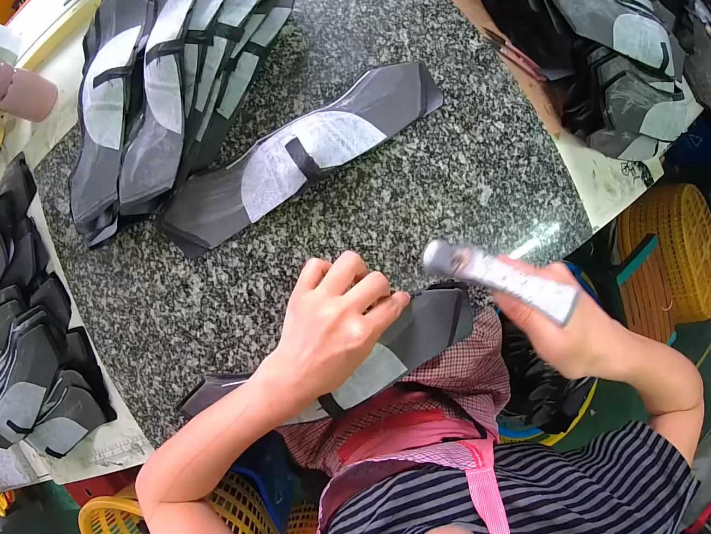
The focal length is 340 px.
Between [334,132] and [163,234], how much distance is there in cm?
20.3

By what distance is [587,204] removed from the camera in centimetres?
34.6

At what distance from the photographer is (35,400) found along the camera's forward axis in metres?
0.265

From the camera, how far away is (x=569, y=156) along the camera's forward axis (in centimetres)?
34.3

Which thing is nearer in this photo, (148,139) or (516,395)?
(148,139)

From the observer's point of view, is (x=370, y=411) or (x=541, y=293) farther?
(x=370, y=411)

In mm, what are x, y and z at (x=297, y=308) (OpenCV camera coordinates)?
(-46, 33, 265)

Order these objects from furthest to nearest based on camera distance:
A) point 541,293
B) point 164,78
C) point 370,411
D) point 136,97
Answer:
1. point 370,411
2. point 136,97
3. point 164,78
4. point 541,293

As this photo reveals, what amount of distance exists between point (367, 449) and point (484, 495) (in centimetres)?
23.6

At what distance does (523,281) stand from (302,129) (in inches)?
8.79

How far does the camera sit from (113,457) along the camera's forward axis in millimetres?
335

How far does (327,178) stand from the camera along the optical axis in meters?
0.316

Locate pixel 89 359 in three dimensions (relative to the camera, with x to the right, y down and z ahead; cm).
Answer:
(-34.6, 12.1, 32.5)

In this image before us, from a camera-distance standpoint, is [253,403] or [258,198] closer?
[253,403]

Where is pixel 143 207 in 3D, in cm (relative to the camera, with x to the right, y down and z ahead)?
(-20.8, -6.2, 28.1)

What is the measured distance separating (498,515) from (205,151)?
16.58 inches

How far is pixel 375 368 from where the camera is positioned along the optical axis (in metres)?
0.311

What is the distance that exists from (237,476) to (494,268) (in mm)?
794

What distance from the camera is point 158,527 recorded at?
0.205m

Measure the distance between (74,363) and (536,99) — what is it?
27.35 inches

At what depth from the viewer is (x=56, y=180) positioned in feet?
0.982

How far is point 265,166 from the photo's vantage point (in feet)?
0.954

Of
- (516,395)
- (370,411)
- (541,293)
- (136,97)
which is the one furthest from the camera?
(516,395)
